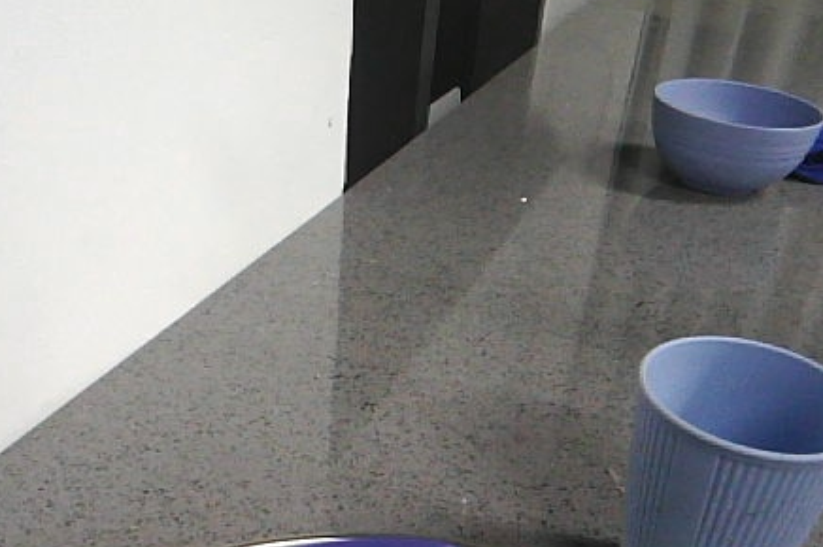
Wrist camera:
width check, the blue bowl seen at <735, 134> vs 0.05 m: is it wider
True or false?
true
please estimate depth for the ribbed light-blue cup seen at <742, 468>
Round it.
0.31 m
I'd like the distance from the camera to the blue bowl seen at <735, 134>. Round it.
0.75 m
